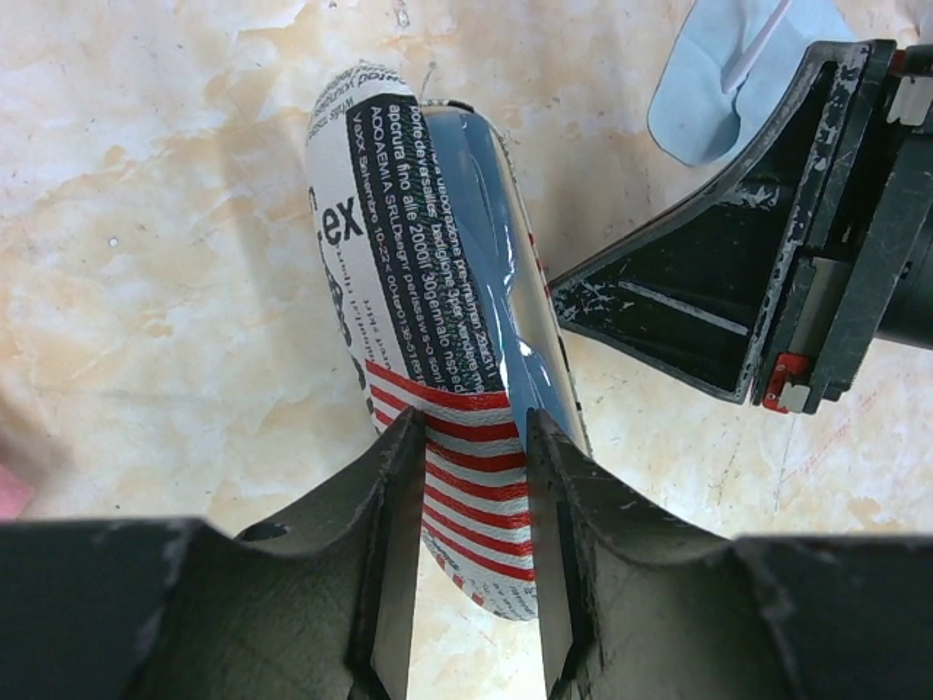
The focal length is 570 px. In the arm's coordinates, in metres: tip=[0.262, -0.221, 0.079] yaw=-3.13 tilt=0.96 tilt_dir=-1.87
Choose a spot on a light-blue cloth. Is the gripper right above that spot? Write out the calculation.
Light-blue cloth: pixel (701, 124)
Going straight down, the gripper lands at: (477, 424)
Offset right in the picture: about 0.138 m
Offset up in the picture: about 0.125 m
Picture right, in the arm's axes = (cos(yaw), sin(yaw)) = (cos(-3.13), sin(-3.13)) = (-1.000, -0.012)
Picture up, in the arm's axes = (-sin(yaw), cos(yaw)) = (0.012, -1.000)
Move = offset right * picture right + offset up * picture up = 0.138 * (-1.000, -0.012) + 0.125 * (0.012, -1.000) = (-0.137, -0.127) m
New position = tip + move = (0.262, -0.221) + (-0.137, -0.127) = (0.125, -0.348) m
Distance to move = sqrt((-0.137)^2 + (-0.127)^2) = 0.187 m
Lined up (within 0.02 m)? 0.187 >= 0.02, so no
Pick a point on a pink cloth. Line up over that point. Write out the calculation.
Pink cloth: pixel (15, 492)
Going straight down, the gripper lands at: (477, 424)
Offset right in the picture: about -0.113 m
Offset up in the picture: about -0.018 m
Picture right, in the arm's axes = (cos(yaw), sin(yaw)) = (cos(-3.13), sin(-3.13)) = (-1.000, -0.012)
Picture up, in the arm's axes = (-sin(yaw), cos(yaw)) = (0.012, -1.000)
Move = offset right * picture right + offset up * picture up = -0.113 * (-1.000, -0.012) + (-0.018) * (0.012, -1.000) = (0.113, 0.019) m
New position = tip + move = (0.262, -0.221) + (0.113, 0.019) = (0.375, -0.202) m
Distance to move = sqrt(0.113^2 + 0.019^2) = 0.115 m
Lined up to begin with (within 0.02 m)? 0.115 >= 0.02, so no
